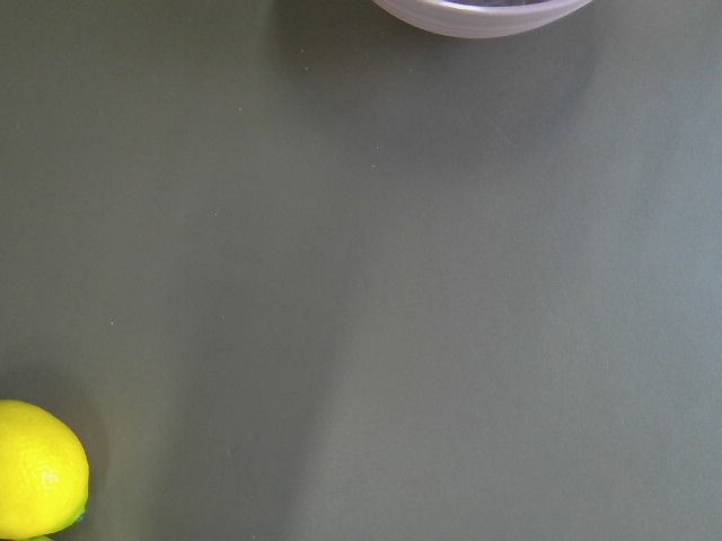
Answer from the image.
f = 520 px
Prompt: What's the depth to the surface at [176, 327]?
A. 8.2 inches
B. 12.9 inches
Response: B

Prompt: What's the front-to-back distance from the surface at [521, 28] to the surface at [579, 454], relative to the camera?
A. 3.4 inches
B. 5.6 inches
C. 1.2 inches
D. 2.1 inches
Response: D

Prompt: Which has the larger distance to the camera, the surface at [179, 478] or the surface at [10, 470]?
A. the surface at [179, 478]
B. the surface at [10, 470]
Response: A

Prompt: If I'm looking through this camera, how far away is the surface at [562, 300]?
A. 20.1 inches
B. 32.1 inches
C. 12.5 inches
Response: C

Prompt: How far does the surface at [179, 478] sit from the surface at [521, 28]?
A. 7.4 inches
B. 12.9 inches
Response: B

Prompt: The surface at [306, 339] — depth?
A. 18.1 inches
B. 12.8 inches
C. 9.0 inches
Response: B

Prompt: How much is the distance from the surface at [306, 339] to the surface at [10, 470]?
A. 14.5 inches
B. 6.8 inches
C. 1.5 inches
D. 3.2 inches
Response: B

